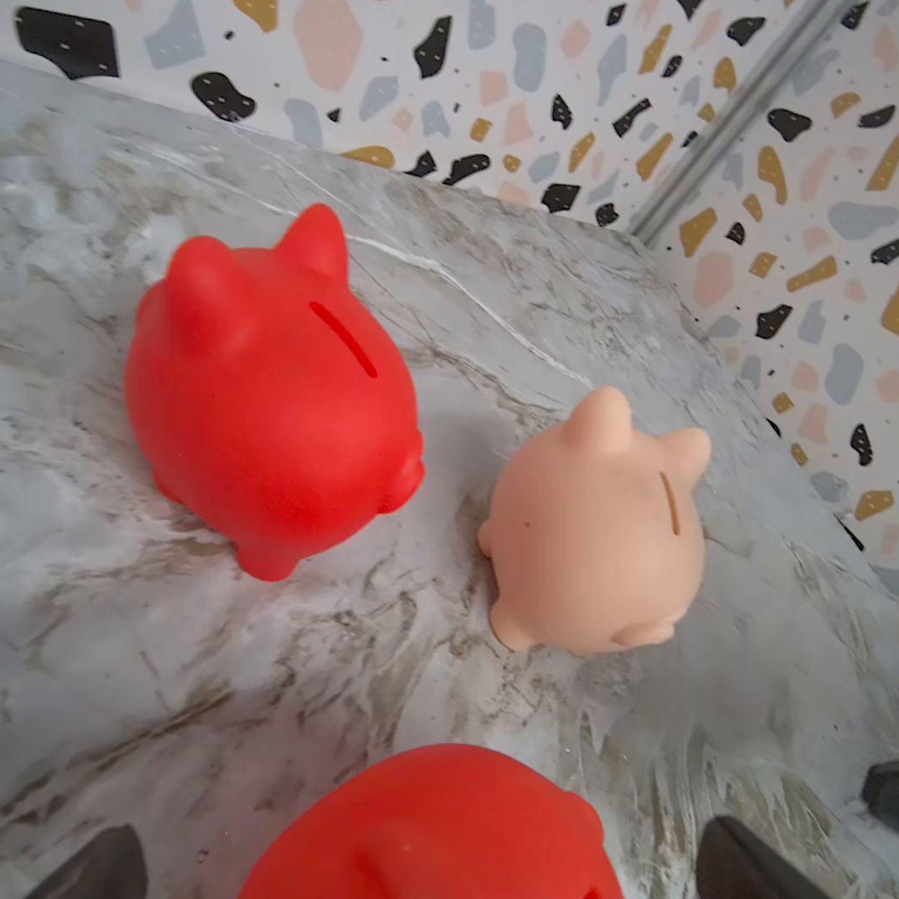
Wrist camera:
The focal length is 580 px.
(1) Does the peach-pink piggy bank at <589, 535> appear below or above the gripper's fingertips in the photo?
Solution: In the photo, the peach-pink piggy bank at <589, 535> is above the gripper's fingertips.
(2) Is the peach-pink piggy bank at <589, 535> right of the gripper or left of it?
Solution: The answer is right.
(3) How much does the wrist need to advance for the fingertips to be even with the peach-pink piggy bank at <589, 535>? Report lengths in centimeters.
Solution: It's 16.4 cm.
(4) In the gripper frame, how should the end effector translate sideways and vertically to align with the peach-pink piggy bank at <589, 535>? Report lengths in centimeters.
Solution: Move 7.4 cm right and 3.1 cm down.
